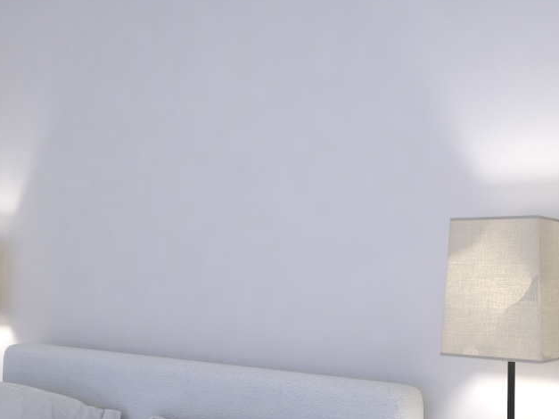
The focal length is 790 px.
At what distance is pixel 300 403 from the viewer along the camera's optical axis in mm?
1886

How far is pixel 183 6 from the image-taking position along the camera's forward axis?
99.8 inches

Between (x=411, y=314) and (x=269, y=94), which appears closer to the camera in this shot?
(x=411, y=314)

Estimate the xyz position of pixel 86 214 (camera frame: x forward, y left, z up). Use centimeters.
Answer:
(278, 66, -2)

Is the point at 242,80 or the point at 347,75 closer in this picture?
the point at 347,75

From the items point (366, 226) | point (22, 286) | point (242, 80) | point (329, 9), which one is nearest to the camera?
point (366, 226)

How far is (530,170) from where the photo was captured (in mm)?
1733

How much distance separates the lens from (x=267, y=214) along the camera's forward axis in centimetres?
223

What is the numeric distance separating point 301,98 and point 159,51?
638mm

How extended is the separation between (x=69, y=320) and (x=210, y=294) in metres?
0.70

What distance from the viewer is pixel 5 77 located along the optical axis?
3174 millimetres

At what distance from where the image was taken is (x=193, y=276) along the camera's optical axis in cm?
241

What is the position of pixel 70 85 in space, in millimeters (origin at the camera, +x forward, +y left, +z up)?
(2891, 739, 441)

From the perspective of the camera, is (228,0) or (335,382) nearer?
(335,382)

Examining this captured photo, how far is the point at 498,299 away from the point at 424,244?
1.43ft

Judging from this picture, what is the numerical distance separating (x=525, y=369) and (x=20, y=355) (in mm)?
1699

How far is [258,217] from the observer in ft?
7.39

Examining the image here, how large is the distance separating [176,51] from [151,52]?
12cm

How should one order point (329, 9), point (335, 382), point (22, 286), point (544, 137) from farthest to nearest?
point (22, 286)
point (329, 9)
point (335, 382)
point (544, 137)

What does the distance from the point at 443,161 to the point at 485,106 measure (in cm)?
16

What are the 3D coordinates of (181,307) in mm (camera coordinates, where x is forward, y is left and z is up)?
(2429, 298, -299)

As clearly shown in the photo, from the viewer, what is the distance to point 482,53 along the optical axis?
1836 mm

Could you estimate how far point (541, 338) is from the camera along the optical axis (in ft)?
4.63
